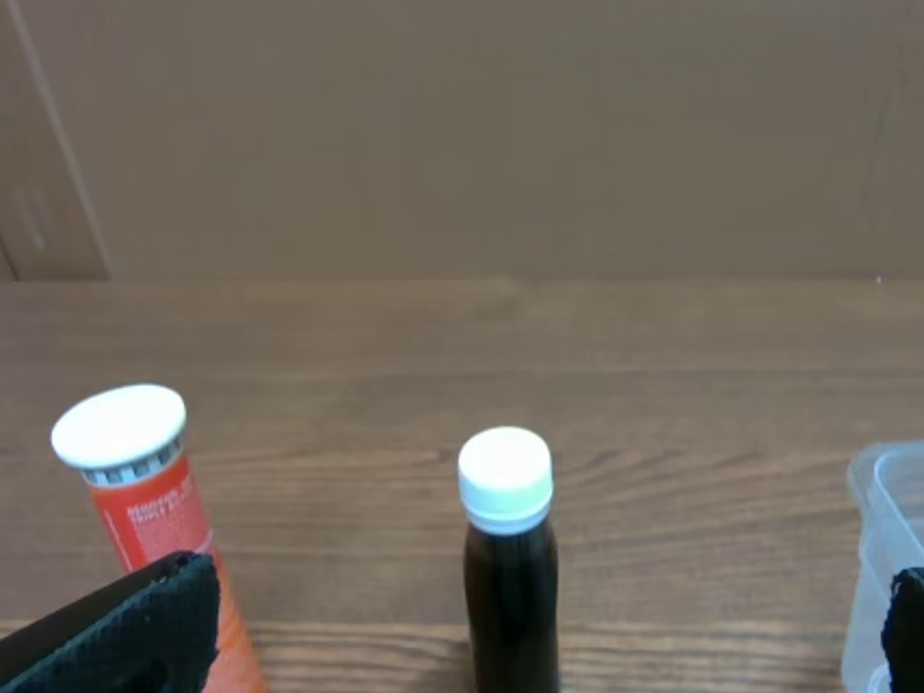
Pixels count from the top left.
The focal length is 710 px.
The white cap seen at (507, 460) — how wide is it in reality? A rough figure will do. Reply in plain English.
The white cap seen at (507, 460): about 28 millimetres.
